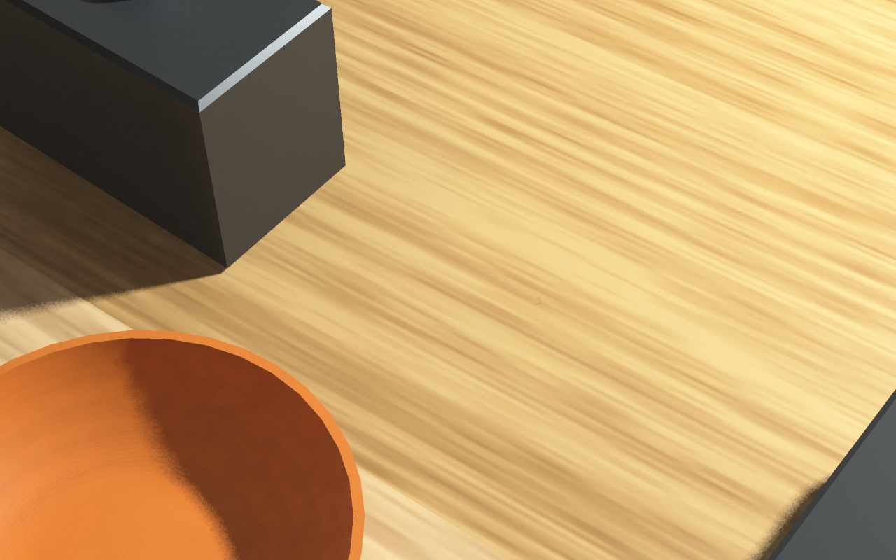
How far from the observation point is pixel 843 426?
0.483m

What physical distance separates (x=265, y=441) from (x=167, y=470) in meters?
0.031

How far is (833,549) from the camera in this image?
415 mm

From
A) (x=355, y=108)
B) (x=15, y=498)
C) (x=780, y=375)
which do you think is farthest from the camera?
(x=355, y=108)

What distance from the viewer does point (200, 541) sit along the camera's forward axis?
0.454 meters

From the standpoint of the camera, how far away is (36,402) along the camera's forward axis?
0.467 m

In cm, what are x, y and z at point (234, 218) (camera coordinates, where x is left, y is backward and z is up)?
(6.8, -51.4, 2.0)

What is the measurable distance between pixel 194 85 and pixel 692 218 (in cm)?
17.2

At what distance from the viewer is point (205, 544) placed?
0.454m

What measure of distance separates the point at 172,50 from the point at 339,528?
0.509ft

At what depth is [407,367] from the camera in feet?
1.639

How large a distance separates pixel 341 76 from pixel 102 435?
17.7 centimetres

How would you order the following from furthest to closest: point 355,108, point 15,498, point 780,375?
point 355,108 > point 780,375 > point 15,498

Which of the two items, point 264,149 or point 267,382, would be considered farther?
point 264,149

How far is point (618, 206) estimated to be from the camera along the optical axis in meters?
0.542

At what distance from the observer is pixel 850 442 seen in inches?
18.85

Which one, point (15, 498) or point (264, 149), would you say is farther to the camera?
point (264, 149)

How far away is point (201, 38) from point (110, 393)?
0.110m

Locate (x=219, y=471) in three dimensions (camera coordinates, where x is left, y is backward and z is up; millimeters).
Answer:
(66, -467, -55)

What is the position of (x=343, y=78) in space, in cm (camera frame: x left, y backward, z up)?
(3.8, -58.6, 7.3)

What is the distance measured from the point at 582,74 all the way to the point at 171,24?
6.34 inches

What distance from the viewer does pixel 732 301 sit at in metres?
0.515
